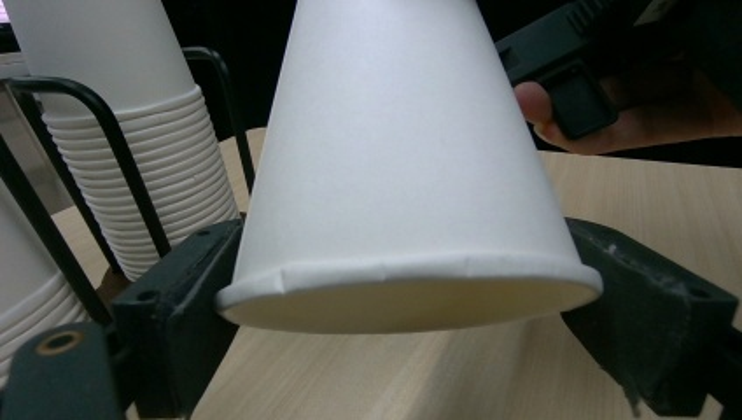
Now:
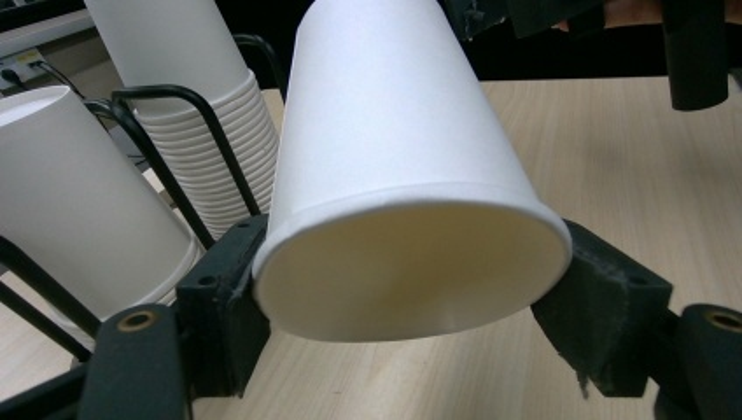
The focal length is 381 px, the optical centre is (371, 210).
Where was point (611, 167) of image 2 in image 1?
hidden
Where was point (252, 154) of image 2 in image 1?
[176, 182]
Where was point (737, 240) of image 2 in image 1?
out of view
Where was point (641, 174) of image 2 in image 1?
hidden
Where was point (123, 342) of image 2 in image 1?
on the gripper
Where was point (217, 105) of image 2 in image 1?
[133, 116]
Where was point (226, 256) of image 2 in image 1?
on the gripper
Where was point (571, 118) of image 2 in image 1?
[578, 197]
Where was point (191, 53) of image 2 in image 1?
[111, 51]
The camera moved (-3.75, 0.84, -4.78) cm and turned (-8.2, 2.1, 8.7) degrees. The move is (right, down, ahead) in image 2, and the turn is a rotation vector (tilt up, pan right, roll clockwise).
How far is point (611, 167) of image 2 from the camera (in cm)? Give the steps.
Match in image 1: hidden, so can't triangulate
Depth ≈ 27.7 cm
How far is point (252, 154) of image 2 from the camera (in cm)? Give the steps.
Match in image 1: (176, 182)
Lens distortion: small
Without the rotation = (176, 182) rotated by (8.2, -2.1, -8.7) degrees = (149, 158)
Shift in x = 149 - 252 = -103 px
Pixels from centre = 149 - 371 = -222 px
Depth = (focal length * move right - pixels from centre * move ahead) / shift = (381 * (-3.75) - (-222) * (-4.78)) / (-103) = (-1428.75 - 1061.16) / (-103) = -2489.91 / (-103) = 24.2 cm
